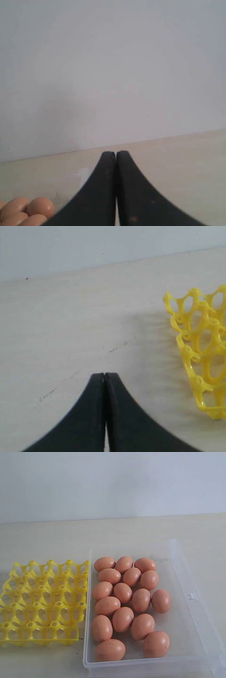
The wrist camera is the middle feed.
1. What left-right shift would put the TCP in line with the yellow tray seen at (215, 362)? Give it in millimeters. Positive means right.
+158
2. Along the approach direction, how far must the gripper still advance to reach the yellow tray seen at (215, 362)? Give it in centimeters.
18.9
